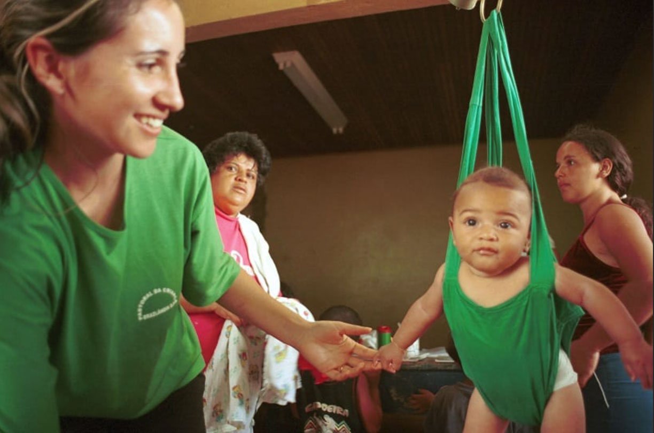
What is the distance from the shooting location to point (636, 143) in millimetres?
868

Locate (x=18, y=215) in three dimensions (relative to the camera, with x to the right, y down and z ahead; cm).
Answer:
(-45, 0, 87)

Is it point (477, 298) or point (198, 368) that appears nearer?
point (477, 298)

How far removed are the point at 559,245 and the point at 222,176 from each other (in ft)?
1.95

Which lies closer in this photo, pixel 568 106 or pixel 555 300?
pixel 555 300

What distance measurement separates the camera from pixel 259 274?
43.3 inches

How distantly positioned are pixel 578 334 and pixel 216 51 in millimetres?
838

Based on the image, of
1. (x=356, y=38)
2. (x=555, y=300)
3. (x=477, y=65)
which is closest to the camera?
(x=555, y=300)

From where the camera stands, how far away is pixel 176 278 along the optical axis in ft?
3.19

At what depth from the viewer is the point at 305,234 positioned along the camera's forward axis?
1.12m

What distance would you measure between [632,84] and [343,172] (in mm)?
498

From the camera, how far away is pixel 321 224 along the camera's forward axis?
1118 millimetres

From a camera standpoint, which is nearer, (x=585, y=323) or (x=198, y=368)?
(x=585, y=323)

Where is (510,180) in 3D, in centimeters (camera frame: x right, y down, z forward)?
(25, -5, 82)

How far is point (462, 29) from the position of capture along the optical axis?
106cm

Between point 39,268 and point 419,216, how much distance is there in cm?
60

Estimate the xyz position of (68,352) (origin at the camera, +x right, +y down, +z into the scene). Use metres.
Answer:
(-0.38, 0.20, 0.89)

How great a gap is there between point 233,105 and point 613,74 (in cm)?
68

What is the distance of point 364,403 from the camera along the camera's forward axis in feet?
3.30

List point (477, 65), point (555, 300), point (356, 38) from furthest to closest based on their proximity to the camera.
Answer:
point (356, 38)
point (477, 65)
point (555, 300)

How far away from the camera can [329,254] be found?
1111mm

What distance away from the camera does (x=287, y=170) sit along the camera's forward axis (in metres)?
1.14

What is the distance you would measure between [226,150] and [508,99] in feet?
1.71
